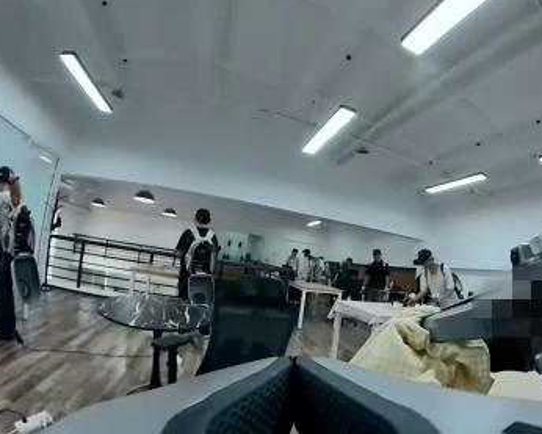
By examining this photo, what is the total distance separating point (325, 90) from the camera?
380.1cm

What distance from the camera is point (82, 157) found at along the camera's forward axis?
4470 mm

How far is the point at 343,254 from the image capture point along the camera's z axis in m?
7.258

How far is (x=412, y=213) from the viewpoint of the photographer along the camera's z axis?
6.427m

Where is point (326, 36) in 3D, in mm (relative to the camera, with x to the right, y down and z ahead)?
(710, -2487, 2817)

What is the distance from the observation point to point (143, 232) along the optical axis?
254.78 inches

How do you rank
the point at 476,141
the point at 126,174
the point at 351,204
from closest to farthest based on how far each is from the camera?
the point at 476,141 < the point at 126,174 < the point at 351,204

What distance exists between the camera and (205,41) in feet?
10.605

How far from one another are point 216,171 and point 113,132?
2.509m

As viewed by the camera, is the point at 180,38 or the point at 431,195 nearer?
the point at 180,38

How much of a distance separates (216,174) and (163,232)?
279.6cm

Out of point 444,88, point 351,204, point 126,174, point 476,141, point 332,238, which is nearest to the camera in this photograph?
point 444,88

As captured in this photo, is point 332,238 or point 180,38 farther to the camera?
point 332,238

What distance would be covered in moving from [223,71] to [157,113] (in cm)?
204.5

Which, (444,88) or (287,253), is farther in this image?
(287,253)

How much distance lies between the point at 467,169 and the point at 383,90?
3.091 m

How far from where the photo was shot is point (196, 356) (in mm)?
2498

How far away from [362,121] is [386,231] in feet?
10.558

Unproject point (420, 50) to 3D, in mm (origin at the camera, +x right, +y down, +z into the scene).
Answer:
(1261, -1495, 1642)

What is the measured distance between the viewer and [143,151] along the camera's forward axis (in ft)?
15.781

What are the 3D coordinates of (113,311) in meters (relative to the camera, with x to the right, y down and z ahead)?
(-0.983, 0.555, 1.256)

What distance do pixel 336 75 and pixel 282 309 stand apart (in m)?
3.610

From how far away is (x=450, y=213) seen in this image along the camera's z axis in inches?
224.84
